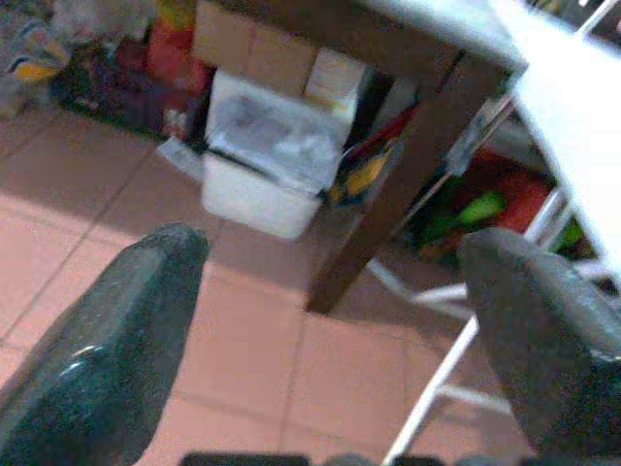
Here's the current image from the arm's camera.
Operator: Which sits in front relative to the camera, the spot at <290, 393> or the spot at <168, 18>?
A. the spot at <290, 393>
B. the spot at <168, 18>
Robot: A.
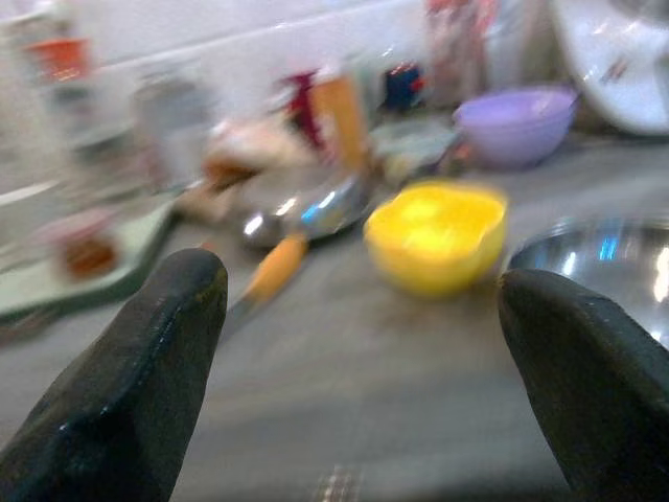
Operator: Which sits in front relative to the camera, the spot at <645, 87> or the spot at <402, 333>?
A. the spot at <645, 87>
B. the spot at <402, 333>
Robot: B.
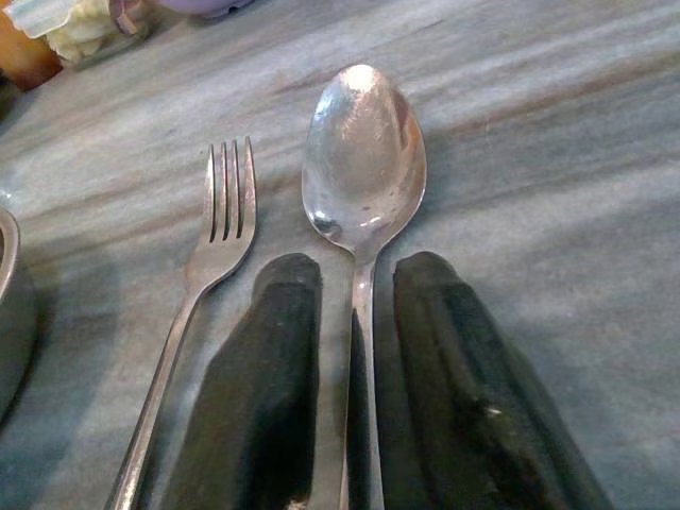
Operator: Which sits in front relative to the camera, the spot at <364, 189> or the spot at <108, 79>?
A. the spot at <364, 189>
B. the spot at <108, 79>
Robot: A.
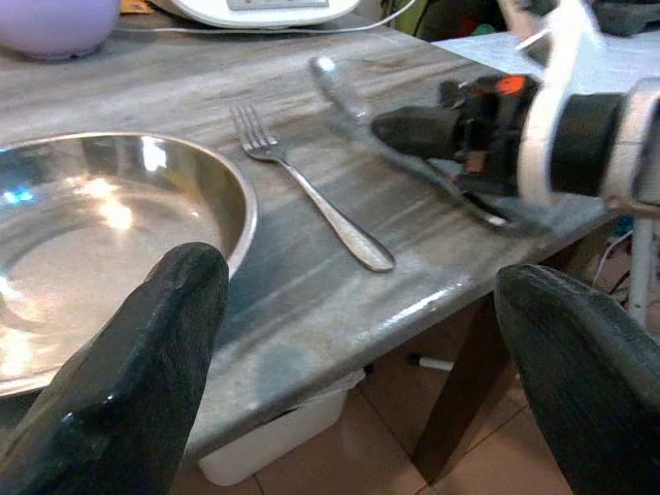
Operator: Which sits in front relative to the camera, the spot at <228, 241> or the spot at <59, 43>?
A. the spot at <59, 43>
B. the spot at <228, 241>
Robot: B.
